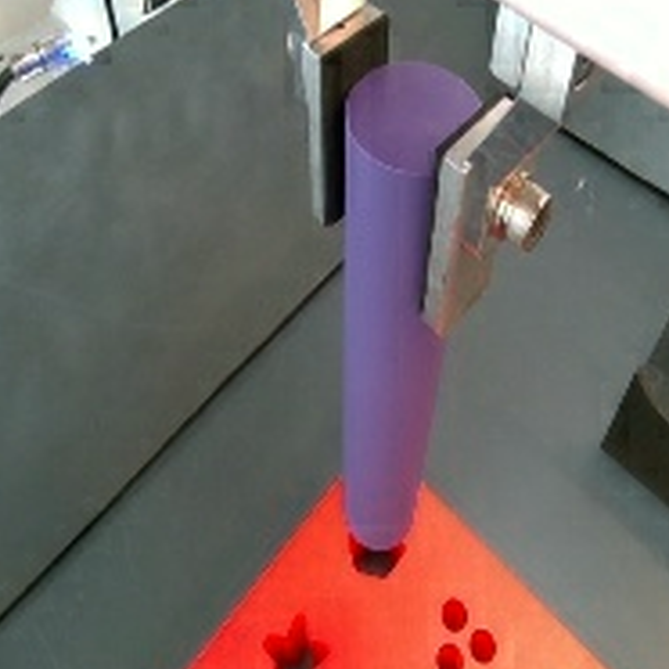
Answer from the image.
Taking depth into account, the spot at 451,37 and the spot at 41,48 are 46.0 cm apart.
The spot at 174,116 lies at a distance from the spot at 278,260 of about 11.9 cm.
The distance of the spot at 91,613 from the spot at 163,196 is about 23.4 cm.
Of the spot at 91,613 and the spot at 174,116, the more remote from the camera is the spot at 174,116.
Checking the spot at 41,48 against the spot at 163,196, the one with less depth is the spot at 163,196.
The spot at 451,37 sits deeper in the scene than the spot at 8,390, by 19.8 cm.
